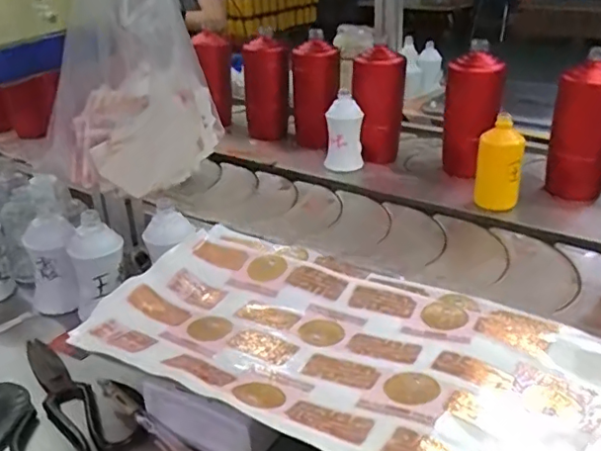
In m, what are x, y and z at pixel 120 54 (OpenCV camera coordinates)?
(-0.168, -0.159, 0.538)

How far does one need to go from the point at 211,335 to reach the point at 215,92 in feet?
2.29

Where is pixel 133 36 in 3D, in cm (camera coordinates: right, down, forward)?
(-15.5, -17.6, 53.8)

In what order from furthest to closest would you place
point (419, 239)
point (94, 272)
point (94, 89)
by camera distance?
point (419, 239), point (94, 272), point (94, 89)

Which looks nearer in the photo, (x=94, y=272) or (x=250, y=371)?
(x=250, y=371)

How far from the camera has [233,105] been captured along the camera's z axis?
118.2 centimetres

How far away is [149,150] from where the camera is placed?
1.893ft

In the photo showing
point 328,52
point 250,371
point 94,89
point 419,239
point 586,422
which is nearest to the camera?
point 586,422

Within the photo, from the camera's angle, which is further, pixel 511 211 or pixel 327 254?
pixel 511 211

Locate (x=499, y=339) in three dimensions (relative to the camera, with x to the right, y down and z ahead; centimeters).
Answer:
(16.6, 9.5, 48.2)

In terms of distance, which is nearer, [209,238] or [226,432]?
[226,432]

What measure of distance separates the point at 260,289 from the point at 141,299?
114 millimetres

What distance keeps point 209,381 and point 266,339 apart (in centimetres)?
7.7

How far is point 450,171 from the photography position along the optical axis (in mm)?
886

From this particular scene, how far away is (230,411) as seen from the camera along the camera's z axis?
428mm

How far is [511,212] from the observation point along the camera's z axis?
74.3 centimetres

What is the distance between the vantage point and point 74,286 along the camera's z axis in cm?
61.8

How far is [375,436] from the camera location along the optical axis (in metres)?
0.39

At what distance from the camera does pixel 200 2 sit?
2.04 meters

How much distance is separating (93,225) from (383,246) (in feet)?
1.09

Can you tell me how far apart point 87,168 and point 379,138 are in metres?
0.49

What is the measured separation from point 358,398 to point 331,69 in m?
0.71

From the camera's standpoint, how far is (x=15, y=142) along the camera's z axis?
3.519 feet
